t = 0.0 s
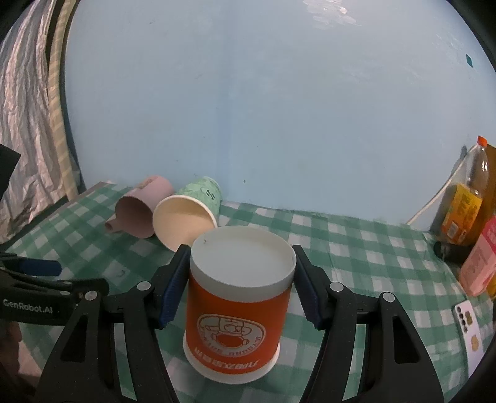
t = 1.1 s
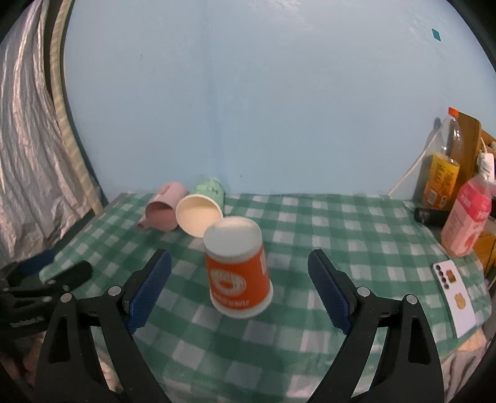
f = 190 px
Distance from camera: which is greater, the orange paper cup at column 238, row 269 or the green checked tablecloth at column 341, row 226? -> the green checked tablecloth
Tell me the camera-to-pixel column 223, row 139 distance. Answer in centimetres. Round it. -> 41 cm
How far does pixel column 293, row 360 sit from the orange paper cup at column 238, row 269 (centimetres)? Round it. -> 13 cm
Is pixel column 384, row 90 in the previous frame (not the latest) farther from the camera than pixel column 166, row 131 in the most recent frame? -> no
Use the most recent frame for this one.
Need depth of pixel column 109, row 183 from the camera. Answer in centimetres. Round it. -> 56 cm
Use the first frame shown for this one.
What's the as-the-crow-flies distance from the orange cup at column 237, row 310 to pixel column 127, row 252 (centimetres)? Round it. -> 22 cm
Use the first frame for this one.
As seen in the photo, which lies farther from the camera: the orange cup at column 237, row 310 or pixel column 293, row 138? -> pixel column 293, row 138
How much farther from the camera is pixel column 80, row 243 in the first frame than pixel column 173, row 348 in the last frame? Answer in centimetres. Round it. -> 6 cm
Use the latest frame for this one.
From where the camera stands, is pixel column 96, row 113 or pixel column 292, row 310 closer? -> pixel column 292, row 310
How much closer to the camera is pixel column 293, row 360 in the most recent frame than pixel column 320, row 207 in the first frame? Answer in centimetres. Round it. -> 19 cm
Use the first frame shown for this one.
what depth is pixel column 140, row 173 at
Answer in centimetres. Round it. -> 40 cm
